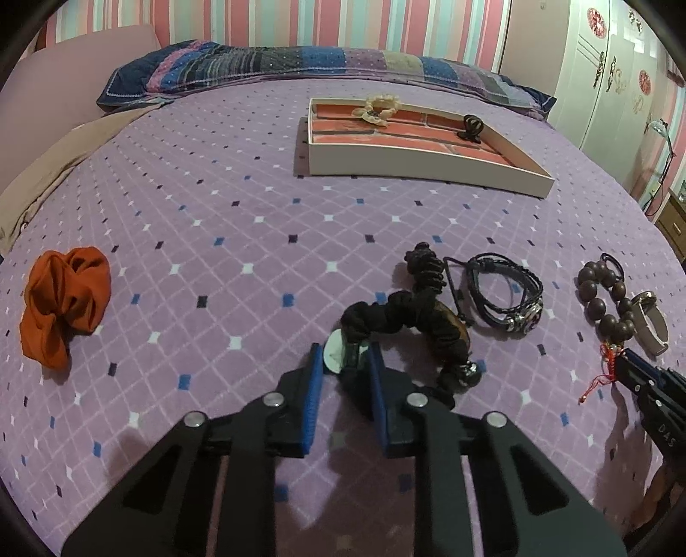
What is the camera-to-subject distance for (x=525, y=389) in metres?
0.118

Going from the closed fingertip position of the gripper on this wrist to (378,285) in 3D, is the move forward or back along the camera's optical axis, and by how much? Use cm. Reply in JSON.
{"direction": "forward", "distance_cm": 2.9}

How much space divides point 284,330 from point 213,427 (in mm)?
72

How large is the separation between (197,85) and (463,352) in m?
1.184

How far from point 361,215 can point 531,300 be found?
0.141m

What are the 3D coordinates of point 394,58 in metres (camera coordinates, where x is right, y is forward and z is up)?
(0.204, 0.770, 0.901)

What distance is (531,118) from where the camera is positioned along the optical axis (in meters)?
0.915

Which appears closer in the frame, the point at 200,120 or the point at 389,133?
the point at 389,133

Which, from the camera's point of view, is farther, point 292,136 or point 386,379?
point 292,136

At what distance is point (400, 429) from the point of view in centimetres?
6.8

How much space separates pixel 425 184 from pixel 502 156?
0.251m

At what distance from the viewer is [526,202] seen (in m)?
0.266

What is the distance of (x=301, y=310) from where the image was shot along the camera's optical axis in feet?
0.472

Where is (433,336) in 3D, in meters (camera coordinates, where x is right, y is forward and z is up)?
(0.044, 0.124, -0.027)

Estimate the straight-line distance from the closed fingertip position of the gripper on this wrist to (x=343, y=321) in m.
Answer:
0.015

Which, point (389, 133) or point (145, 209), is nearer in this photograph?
point (145, 209)

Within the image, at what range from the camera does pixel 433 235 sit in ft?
0.646

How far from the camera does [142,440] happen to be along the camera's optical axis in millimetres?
84

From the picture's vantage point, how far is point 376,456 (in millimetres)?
97

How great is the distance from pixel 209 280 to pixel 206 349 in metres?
0.048

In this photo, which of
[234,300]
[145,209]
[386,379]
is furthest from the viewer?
[145,209]

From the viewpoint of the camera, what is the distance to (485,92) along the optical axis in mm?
859

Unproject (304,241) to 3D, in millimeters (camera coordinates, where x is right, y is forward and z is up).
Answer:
(-28, 180, 28)

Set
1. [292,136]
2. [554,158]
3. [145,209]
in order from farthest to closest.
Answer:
[554,158], [292,136], [145,209]

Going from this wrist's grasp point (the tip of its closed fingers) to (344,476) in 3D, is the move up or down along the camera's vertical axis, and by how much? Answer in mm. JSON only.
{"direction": "down", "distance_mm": 48}

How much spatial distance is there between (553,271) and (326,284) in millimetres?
202

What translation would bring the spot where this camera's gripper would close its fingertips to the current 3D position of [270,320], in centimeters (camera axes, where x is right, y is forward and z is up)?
(-3.9, 0.7, 1.4)
